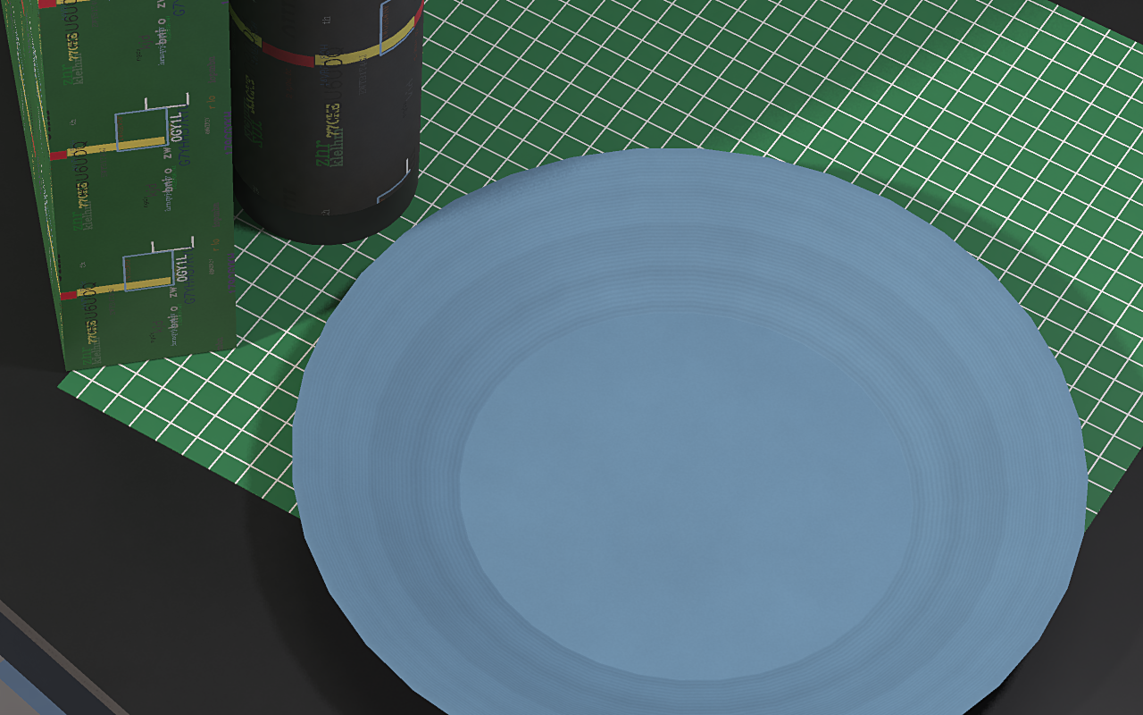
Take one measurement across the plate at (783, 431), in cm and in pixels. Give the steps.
True size ≈ 23.9 cm
Edge pixels: (292, 431), (1080, 431)
Size in pixels = 1080 - 292 = 788 px
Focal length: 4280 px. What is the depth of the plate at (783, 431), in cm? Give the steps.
Depth = focal length × true size / size in pixels = 4280 × 23.9 / 788 = 129.8 cm
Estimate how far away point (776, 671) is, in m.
1.264
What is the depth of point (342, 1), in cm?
127.1
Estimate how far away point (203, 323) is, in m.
1.320
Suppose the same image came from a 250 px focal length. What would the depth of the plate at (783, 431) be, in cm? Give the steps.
Depth = focal length × true size / size in pixels = 250 × 23.9 / 788 = 7.6 cm
